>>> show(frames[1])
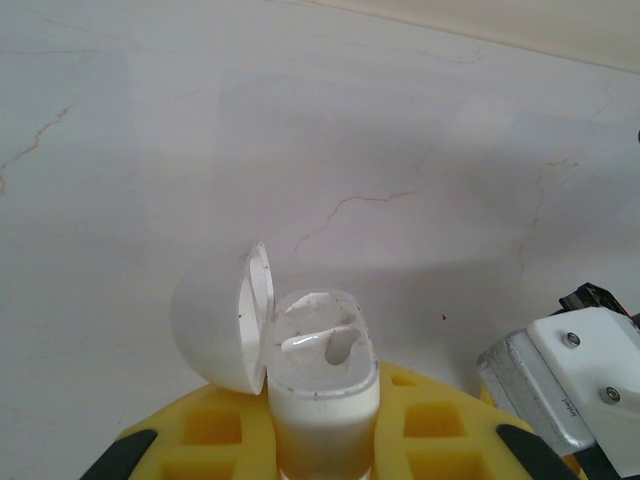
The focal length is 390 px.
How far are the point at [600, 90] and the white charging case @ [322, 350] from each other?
67.2 cm

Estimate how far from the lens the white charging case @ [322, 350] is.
7.3 cm

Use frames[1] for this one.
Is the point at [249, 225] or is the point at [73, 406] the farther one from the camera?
The point at [249, 225]

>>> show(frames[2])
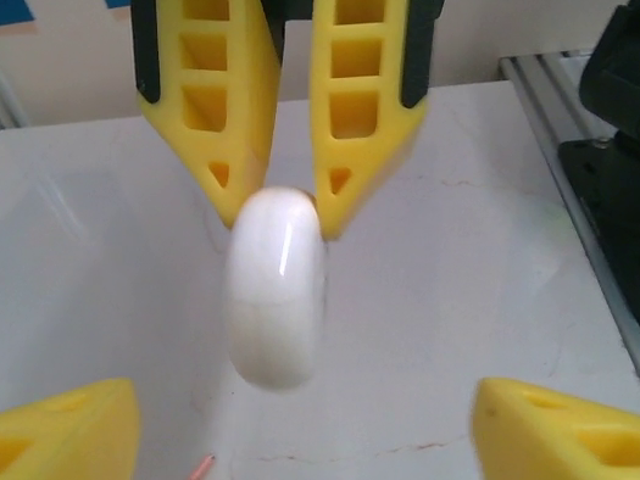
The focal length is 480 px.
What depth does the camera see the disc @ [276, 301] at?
9.4 cm

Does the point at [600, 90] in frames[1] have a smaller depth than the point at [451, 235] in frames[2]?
No

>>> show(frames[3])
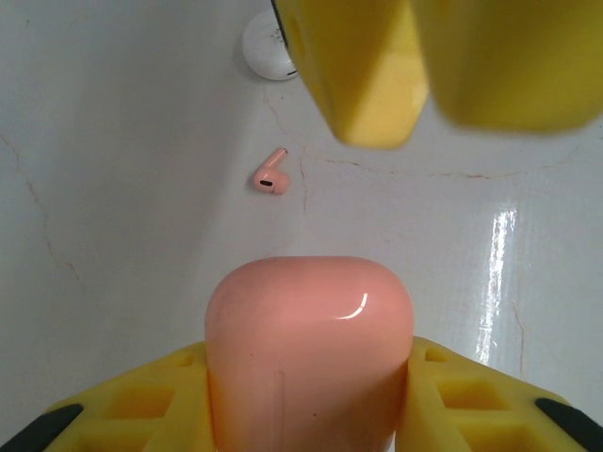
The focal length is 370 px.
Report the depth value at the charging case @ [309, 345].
6.9 cm

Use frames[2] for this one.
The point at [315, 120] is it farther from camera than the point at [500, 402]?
Yes

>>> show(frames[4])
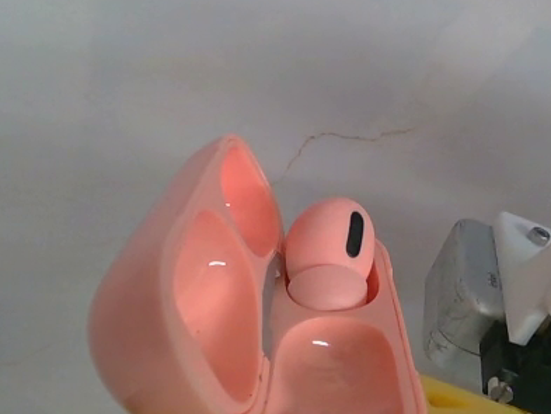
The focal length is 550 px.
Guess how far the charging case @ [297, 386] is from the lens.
7.2 cm

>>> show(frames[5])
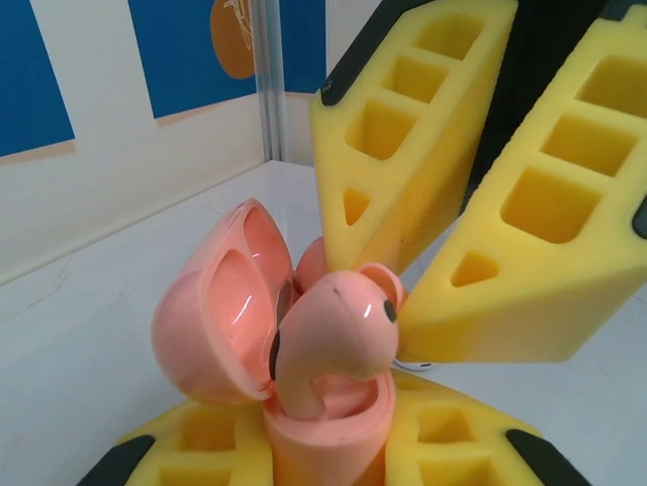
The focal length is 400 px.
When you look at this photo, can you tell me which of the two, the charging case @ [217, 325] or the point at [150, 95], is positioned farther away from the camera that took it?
The point at [150, 95]

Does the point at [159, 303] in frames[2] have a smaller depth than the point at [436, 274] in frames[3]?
No

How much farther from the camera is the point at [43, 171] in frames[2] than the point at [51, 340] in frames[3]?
35.1 cm

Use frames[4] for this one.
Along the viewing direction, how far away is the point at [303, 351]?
7.7 cm

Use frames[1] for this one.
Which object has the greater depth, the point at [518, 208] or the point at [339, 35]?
The point at [339, 35]

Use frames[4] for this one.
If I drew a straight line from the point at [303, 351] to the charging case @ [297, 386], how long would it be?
0.6 cm

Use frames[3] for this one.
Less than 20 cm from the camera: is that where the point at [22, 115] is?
No

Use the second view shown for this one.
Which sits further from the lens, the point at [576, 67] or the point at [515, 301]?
The point at [576, 67]

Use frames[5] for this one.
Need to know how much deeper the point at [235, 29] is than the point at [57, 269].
23.0 cm

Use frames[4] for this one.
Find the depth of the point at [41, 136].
22.0 cm

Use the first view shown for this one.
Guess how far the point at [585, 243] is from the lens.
36.1 cm

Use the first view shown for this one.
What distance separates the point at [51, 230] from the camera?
22.7 cm

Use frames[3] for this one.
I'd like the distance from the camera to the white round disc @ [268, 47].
23.8 cm

